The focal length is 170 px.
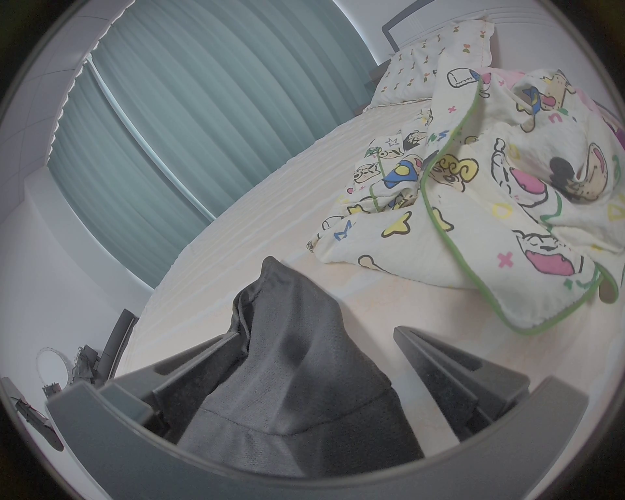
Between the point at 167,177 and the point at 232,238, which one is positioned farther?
the point at 167,177

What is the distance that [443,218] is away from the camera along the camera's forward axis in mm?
68

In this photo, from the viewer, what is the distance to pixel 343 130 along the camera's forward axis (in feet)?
2.150

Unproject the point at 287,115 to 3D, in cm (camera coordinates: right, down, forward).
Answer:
(-17.2, -95.2, 99.1)

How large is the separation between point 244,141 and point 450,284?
138.5cm

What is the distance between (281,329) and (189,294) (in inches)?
13.68

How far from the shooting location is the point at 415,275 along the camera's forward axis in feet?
0.298

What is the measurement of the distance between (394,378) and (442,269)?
0.063m

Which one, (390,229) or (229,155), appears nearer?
(390,229)

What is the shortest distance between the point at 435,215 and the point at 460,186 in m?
0.040

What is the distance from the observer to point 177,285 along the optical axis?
48.4 centimetres

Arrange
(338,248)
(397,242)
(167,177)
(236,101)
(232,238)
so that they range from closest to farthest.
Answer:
(397,242), (338,248), (232,238), (236,101), (167,177)

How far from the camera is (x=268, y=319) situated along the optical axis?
134 millimetres

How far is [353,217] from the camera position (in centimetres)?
13.9

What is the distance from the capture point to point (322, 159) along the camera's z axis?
0.446 meters

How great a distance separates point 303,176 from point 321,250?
1.130 ft

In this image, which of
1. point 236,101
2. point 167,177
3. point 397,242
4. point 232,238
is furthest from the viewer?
point 167,177

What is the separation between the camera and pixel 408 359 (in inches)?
2.67

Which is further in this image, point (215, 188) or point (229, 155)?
point (215, 188)

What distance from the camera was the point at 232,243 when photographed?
385 mm

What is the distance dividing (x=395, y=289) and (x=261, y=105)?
1.374m

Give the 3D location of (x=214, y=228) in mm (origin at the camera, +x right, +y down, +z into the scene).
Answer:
(-504, -114, 789)

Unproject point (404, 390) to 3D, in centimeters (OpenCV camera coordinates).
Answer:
(4.5, 6.8, 6.1)
